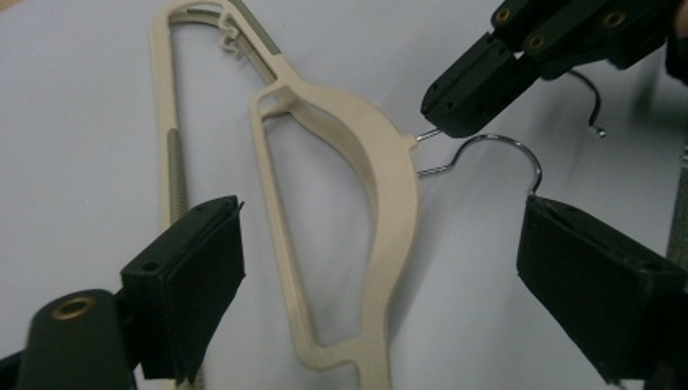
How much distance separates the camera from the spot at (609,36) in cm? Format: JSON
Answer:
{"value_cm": 11.6}
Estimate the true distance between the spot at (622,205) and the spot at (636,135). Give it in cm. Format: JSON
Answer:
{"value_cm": 5.6}
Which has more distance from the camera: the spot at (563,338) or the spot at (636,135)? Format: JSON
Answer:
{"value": "spot at (636,135)"}
